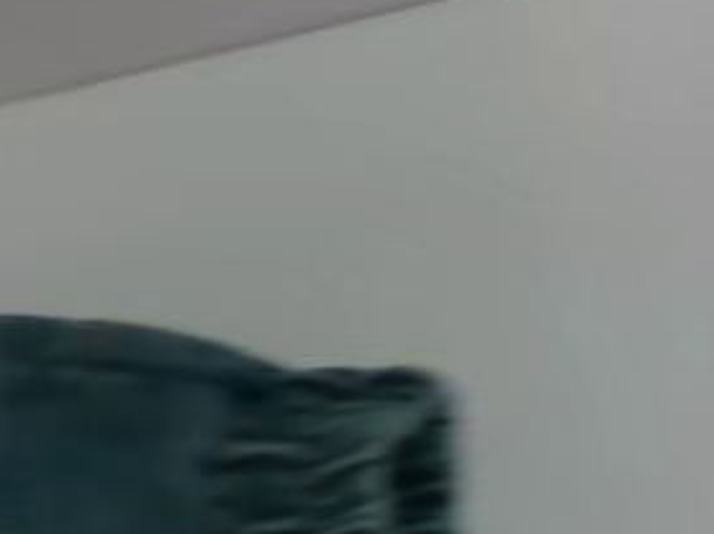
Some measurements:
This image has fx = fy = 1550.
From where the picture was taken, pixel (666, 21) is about 424 mm away.
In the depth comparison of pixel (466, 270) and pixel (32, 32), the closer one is pixel (466, 270).
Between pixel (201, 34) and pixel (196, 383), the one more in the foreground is pixel (196, 383).
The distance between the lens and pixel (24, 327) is 397 mm.
